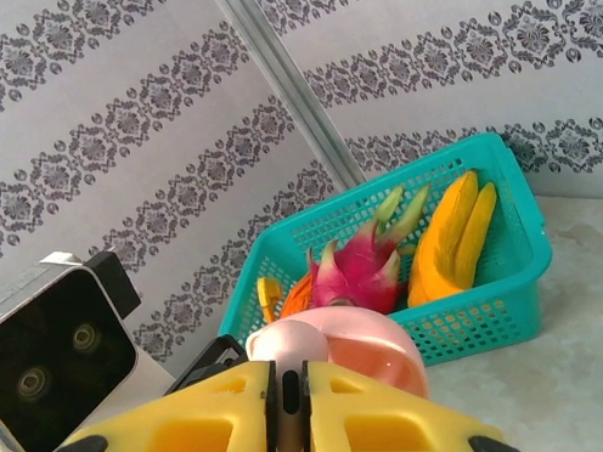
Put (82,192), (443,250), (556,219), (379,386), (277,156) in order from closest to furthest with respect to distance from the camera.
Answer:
(379,386) → (443,250) → (556,219) → (82,192) → (277,156)

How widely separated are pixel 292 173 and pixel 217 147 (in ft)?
0.464

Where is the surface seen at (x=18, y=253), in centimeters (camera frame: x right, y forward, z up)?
(-35.9, 59.6, -3.5)

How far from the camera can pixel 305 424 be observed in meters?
0.087

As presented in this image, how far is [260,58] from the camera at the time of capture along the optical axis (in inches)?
29.19

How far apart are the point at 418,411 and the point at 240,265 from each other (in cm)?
70.9

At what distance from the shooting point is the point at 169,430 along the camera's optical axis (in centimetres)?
6.9

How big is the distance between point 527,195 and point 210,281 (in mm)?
475

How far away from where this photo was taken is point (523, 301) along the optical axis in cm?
40.5

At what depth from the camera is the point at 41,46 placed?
58.3cm

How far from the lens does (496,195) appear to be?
22.36 inches

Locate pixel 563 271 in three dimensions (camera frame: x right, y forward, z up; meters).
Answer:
(0.264, 0.489, -0.046)

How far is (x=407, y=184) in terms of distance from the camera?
610mm

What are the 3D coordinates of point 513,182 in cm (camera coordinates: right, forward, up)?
(20.5, 46.6, 4.2)

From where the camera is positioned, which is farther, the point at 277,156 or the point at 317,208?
the point at 277,156

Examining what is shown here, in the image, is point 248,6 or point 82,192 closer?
point 82,192

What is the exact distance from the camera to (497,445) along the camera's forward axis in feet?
0.205

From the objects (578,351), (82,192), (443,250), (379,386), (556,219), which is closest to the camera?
(379,386)

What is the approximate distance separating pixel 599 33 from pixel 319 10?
0.344 m

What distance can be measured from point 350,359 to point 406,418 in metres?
0.051

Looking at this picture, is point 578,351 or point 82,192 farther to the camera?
point 82,192

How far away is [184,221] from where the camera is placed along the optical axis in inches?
28.00

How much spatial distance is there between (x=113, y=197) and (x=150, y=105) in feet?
0.460
